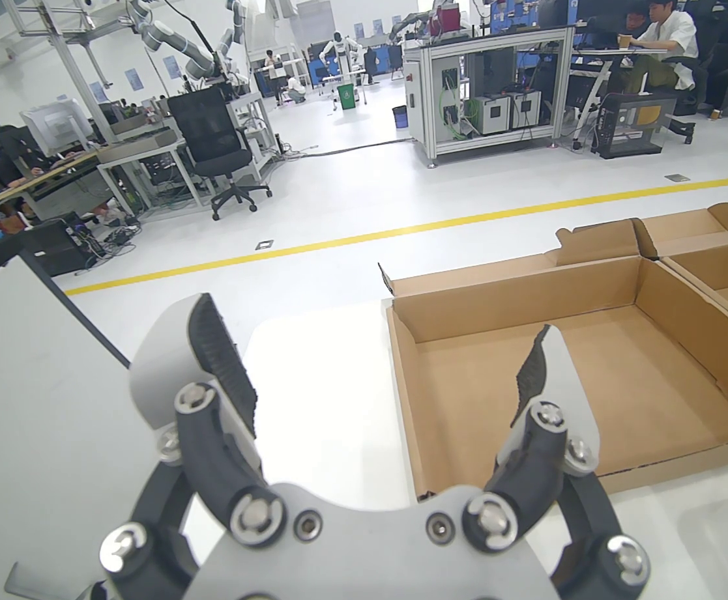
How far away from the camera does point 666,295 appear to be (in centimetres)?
32.7

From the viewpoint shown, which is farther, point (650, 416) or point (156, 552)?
point (650, 416)

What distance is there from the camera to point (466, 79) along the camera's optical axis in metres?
2.927

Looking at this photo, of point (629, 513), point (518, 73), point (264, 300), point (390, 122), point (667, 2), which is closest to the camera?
point (629, 513)

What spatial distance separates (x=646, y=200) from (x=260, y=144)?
3.925 meters

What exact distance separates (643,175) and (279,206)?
2.937 meters

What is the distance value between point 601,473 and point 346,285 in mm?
1577

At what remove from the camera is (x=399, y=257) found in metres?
1.886

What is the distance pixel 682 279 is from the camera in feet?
1.009

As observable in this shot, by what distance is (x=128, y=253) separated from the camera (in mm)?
2800

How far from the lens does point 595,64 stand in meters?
2.480

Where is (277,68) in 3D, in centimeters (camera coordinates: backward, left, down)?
(-548.6, 153.0, -407.3)

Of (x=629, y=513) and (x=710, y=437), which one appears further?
(x=710, y=437)

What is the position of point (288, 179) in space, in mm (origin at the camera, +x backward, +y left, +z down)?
(-3462, 828, -1321)

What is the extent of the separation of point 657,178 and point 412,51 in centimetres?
218.9

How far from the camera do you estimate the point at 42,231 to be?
8.396ft

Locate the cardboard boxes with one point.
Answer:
(631,374)

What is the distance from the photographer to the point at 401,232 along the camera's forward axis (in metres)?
2.106
